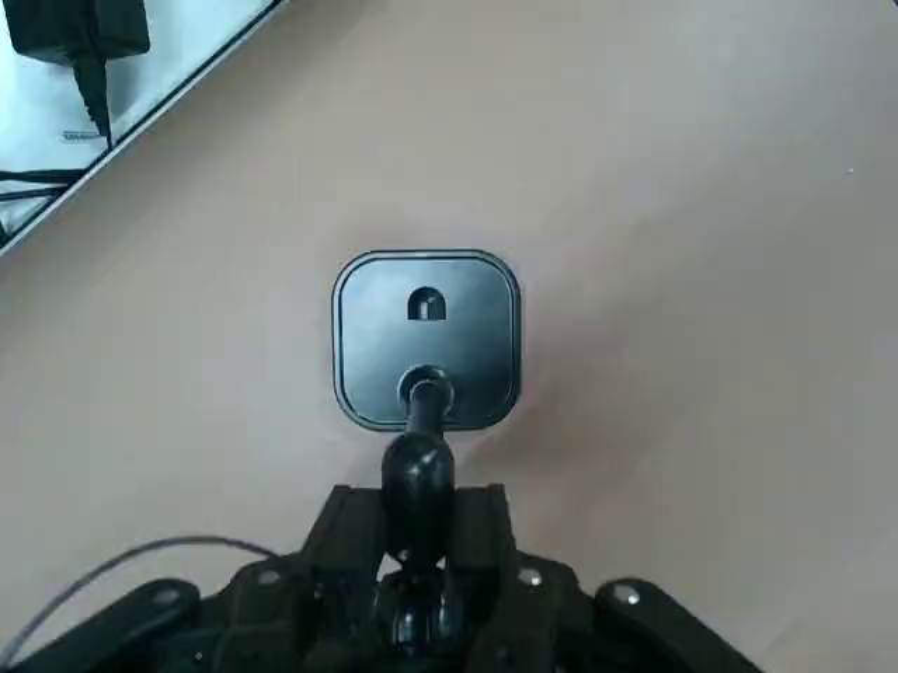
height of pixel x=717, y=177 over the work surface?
0.0 inches
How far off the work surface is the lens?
14.9 inches
